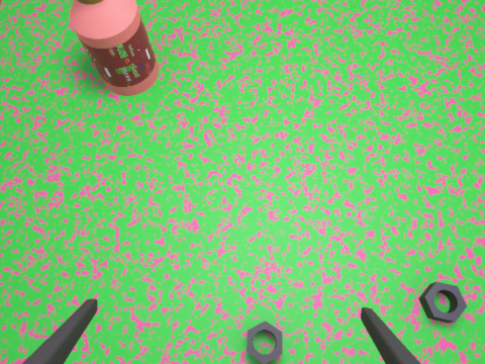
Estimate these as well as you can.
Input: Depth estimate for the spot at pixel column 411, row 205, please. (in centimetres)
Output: 35.4
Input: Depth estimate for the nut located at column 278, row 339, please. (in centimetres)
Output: 30.6
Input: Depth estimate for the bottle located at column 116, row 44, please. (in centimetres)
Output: 33.8
